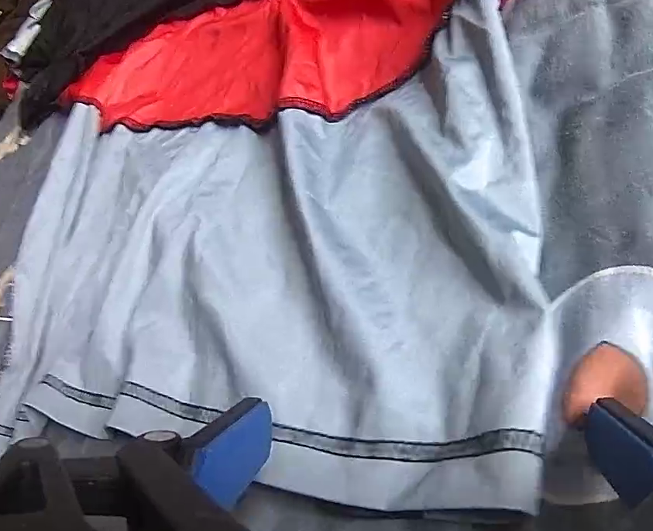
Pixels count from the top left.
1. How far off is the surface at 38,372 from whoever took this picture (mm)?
Approximately 315 mm.
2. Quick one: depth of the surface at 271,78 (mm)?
323 mm, roughly.
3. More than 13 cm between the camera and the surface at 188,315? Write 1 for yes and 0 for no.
1
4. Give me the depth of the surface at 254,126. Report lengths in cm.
30.1 cm, roughly.
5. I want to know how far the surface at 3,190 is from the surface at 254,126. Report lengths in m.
~0.445 m
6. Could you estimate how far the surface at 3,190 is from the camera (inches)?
Somewhere near 23.2 in.
